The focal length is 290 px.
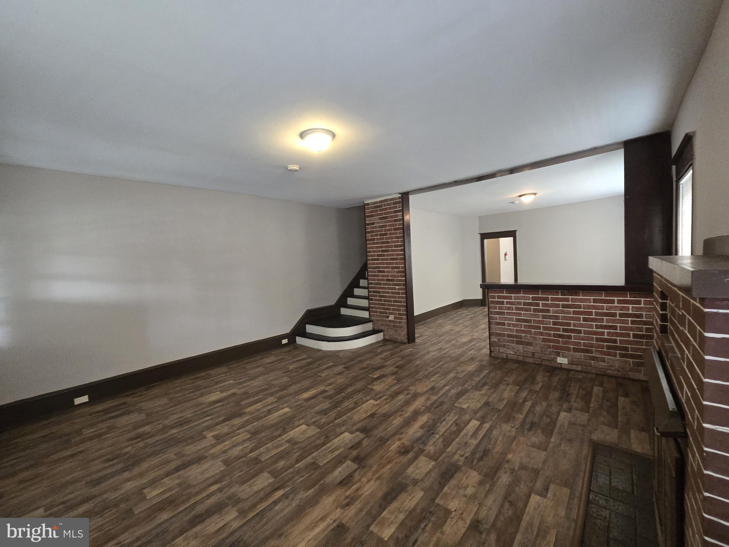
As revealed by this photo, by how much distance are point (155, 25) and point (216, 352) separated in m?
3.86

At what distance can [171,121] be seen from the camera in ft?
6.75

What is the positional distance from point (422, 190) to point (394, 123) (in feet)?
7.85

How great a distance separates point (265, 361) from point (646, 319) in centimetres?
464

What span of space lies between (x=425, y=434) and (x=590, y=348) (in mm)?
2306

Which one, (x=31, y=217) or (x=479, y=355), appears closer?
(x=31, y=217)

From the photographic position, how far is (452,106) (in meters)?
1.99

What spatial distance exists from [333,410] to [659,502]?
87.2 inches

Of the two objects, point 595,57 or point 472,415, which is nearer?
point 595,57

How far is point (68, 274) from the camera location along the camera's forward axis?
3.07 m

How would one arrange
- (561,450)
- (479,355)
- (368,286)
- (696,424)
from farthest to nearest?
(368,286) → (479,355) → (561,450) → (696,424)

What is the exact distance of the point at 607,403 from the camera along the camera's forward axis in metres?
2.60

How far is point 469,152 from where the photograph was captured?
2.91 metres

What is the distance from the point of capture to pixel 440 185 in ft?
14.0

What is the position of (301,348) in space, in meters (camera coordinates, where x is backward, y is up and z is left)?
(-4.89, -1.28, 1.06)

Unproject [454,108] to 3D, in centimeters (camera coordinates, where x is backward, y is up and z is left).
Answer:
(-203, 116, -63)

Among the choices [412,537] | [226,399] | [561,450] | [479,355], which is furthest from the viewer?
[479,355]

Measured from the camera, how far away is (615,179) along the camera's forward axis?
177 inches

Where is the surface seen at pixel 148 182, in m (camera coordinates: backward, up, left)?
(-3.60, 1.13, 2.69)

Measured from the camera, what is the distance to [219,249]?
4.22 metres

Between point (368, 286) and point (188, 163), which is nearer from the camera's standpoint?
point (188, 163)

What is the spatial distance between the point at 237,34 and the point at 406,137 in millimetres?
1515

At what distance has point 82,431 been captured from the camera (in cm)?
263
